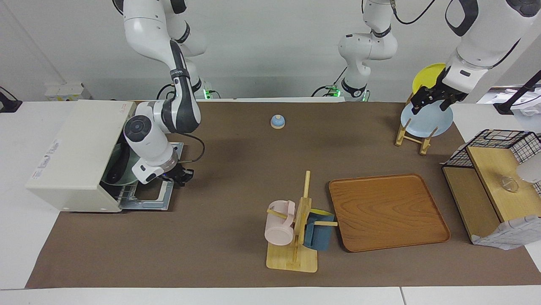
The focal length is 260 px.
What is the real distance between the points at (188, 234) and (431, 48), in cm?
188.4
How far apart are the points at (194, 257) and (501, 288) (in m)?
0.956
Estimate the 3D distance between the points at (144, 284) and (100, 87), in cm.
164.8
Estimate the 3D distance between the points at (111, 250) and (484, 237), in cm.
122.1
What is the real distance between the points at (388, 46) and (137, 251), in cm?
123.2
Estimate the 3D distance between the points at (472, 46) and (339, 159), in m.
0.581
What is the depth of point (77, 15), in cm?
147.7
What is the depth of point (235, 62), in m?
1.777
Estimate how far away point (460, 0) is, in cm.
57.5
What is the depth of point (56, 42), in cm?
160.6
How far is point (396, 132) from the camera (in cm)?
114.2
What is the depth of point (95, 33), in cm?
156.4
